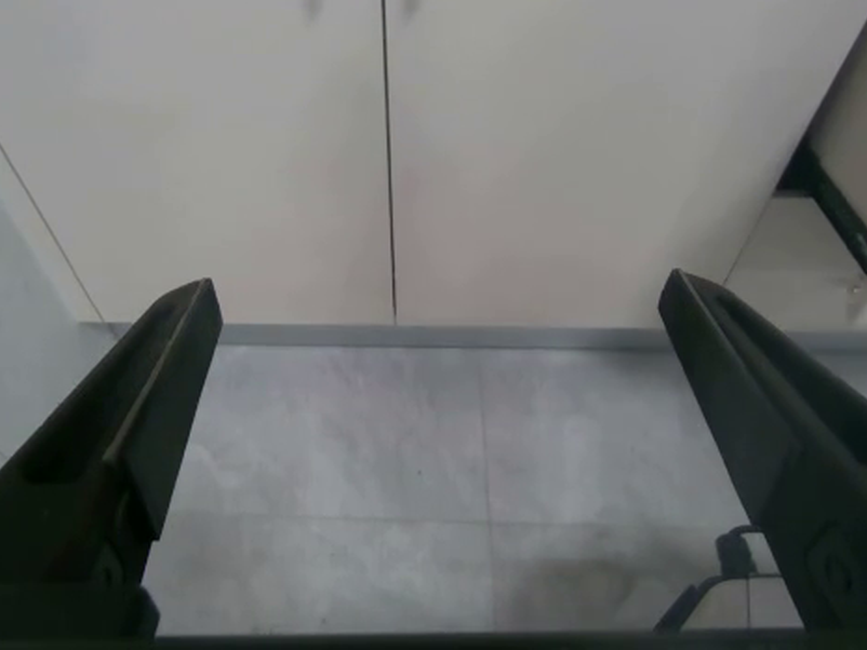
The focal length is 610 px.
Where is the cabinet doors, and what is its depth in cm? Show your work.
Location: (551, 131)
Edge pixels: (393, 152), (791, 152)
Apparent size = 791 − 393 = 398 px
Actual size ≈ 41.5 cm
Depth = focal length × actual size / apparent size = 610 × 41.5 / 398 = 63.6 cm
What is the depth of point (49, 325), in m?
0.80
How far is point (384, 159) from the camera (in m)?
0.64
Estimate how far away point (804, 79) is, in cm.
56.4
